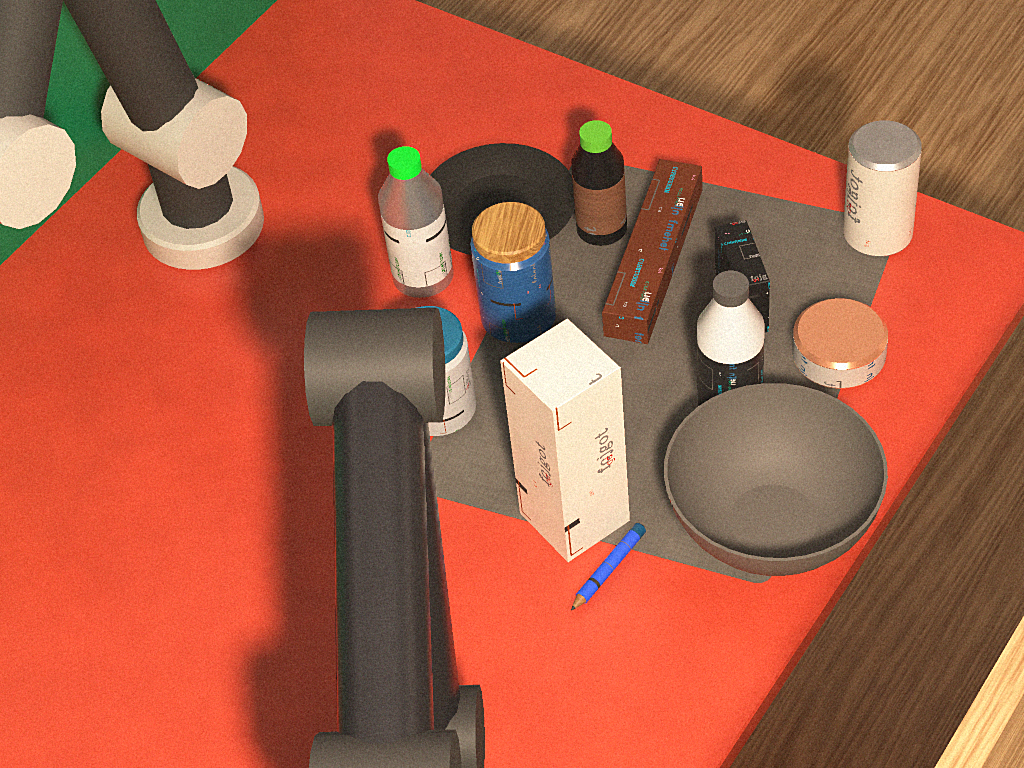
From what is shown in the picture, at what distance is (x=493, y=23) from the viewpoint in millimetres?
3228

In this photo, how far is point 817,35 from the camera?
10.341 ft

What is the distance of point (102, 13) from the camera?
5.814 ft

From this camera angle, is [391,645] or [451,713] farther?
[451,713]

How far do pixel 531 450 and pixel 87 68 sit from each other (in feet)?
2.194

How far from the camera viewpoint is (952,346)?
189.2 centimetres

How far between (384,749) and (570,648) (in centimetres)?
56.4

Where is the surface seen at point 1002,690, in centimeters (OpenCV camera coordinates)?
(25.4, 15.9, 107.1)

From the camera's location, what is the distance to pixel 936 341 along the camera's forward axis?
1.897 metres

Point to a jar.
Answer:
[513, 272]

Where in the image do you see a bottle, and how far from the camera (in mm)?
(415, 226), 1907 mm

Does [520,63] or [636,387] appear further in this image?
[520,63]

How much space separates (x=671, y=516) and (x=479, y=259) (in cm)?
29.0

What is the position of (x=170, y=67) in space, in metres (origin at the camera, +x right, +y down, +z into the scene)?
(-0.307, -0.285, 1.860)

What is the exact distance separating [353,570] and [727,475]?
64.4cm

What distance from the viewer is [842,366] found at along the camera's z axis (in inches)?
72.61

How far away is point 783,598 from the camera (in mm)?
1734

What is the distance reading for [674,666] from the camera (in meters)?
1.701

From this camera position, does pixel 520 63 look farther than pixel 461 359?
Yes
